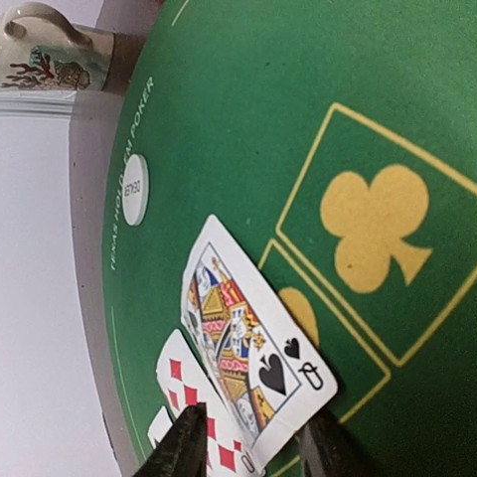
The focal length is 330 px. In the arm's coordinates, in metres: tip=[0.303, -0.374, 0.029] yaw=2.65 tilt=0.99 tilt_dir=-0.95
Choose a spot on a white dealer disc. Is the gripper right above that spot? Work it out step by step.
White dealer disc: pixel (136, 171)
Spot straight below the gripper: (275, 411)
Offset right in the picture ≈ -0.134 m
Offset up in the picture ≈ 0.096 m
Picture right, in the arm's axes = (cos(yaw), sin(yaw)) = (cos(2.65), sin(2.65)) = (-0.882, 0.472)
Picture up, in the arm's axes = (-sin(yaw), cos(yaw)) = (-0.472, -0.882)
Move = offset right * picture right + offset up * picture up = -0.134 * (-0.882, 0.472) + 0.096 * (-0.472, -0.882) = (0.073, -0.148) m
Goal = tip + move = (0.303, -0.374) + (0.073, -0.148) = (0.376, -0.522) m
Distance to move = sqrt(0.073^2 + (-0.148)^2) = 0.165 m
Lined up (within 0.02 m)? 0.165 >= 0.02, so no
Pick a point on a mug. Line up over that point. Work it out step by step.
Mug: pixel (39, 54)
Spot straight below the gripper: (275, 411)
Offset right in the picture ≈ -0.266 m
Offset up in the picture ≈ 0.243 m
Picture right, in the arm's axes = (cos(yaw), sin(yaw)) = (cos(2.65), sin(2.65)) = (-0.882, 0.472)
Picture up, in the arm's axes = (-sin(yaw), cos(yaw)) = (-0.472, -0.882)
Move = offset right * picture right + offset up * picture up = -0.266 * (-0.882, 0.472) + 0.243 * (-0.472, -0.882) = (0.120, -0.340) m
Goal = tip + move = (0.303, -0.374) + (0.120, -0.340) = (0.423, -0.714) m
Distance to move = sqrt(0.120^2 + (-0.340)^2) = 0.361 m
Lined up before the move (within 0.02 m)? 0.361 >= 0.02, so no
